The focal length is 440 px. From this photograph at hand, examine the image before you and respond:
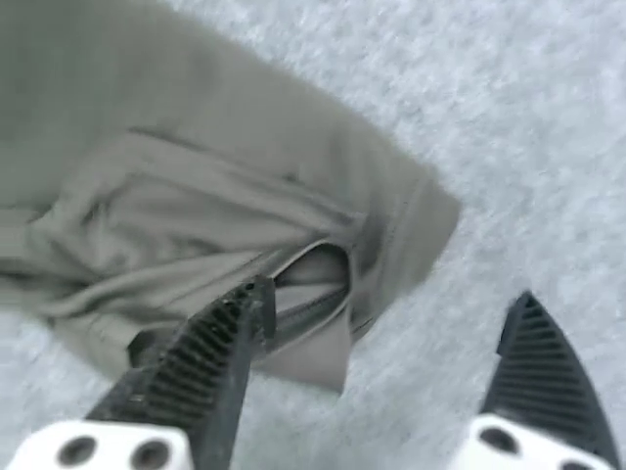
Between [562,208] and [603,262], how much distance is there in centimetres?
4.4

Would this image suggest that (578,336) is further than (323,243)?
Yes

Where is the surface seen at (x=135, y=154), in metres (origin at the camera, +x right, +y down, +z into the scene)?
(-0.073, -0.032, 0.190)

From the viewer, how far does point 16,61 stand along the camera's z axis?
0.175 m

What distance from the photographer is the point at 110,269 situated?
0.184 meters

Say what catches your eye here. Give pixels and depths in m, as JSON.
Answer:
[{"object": "olive shirt", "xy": [197, 216], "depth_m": 0.191}]

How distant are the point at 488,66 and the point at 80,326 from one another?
21.4cm

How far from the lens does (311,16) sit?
0.641ft

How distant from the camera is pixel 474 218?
22.6 centimetres

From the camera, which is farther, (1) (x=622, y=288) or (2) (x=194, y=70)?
(1) (x=622, y=288)

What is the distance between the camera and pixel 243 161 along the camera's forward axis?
0.201 metres

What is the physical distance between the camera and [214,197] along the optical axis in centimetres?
19.3

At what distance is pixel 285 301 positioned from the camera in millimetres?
200

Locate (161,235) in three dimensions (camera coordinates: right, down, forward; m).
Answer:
(-0.062, 0.002, 0.189)

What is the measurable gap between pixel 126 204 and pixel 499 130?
178mm

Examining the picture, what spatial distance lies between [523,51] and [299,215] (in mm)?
135

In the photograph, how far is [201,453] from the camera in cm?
7.6
